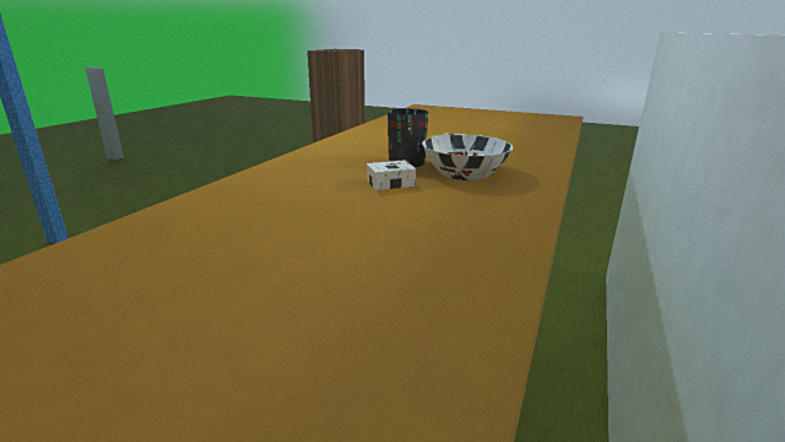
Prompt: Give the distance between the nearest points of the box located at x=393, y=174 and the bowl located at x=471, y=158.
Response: 47 millimeters

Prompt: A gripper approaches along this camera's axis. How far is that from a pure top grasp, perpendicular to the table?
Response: 67°

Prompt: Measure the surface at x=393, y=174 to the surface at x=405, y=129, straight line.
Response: 155 millimeters

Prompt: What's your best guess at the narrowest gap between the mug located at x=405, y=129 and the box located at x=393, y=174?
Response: 70 millimeters

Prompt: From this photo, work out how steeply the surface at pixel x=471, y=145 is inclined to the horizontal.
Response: 60°

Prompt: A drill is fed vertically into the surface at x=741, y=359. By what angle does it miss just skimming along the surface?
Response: 0°

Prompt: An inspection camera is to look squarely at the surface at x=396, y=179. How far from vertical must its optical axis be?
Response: 90°

